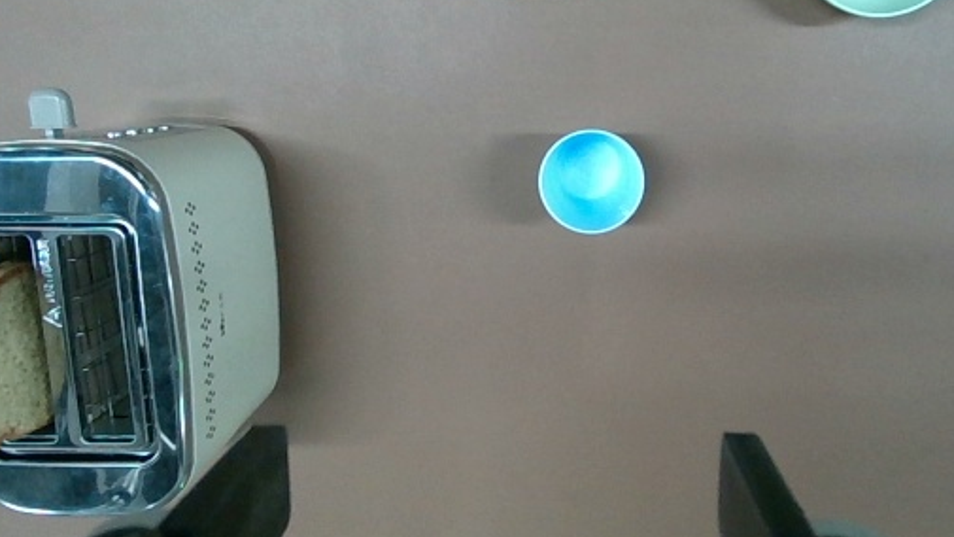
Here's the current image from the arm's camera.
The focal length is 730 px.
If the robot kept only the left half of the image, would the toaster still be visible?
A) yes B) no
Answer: A)
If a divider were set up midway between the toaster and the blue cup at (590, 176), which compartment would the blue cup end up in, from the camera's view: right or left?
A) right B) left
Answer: A)
